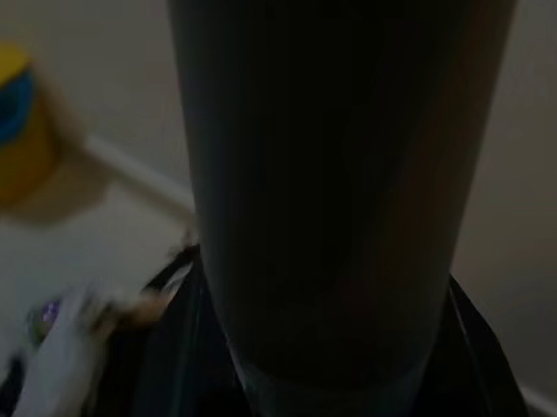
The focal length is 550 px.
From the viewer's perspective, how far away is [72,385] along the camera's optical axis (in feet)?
2.484

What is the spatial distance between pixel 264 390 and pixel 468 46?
43mm

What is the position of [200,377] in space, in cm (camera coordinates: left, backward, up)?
(0.9, -6.4, -1.9)

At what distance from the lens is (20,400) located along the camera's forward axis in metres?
0.737

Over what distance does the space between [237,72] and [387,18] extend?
0.047 feet

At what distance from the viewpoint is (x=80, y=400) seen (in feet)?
2.537

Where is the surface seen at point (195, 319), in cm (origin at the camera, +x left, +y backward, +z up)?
(1.1, -7.3, -1.5)

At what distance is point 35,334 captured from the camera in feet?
2.801

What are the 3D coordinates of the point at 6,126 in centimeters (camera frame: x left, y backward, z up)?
(48.9, -95.5, 14.8)

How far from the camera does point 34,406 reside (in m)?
0.724

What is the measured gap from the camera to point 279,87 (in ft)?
0.157

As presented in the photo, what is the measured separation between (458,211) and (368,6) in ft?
0.088

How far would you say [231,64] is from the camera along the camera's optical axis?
49mm

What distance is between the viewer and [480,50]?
0.047 meters

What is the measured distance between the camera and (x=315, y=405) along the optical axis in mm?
62
